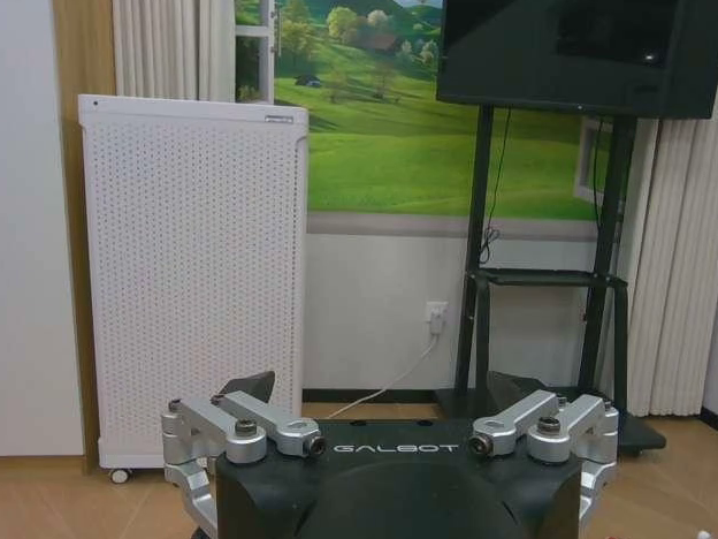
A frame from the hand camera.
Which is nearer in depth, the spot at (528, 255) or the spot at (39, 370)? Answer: The spot at (39, 370)
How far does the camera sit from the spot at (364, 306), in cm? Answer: 179 cm
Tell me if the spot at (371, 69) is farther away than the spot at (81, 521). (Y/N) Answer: Y
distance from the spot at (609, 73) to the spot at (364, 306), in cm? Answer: 116 cm
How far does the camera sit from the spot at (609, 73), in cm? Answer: 146 cm
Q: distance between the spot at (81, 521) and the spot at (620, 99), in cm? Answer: 201 cm
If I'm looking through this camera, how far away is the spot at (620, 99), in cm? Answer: 148 cm
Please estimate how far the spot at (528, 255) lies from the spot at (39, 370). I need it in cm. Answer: 169 cm
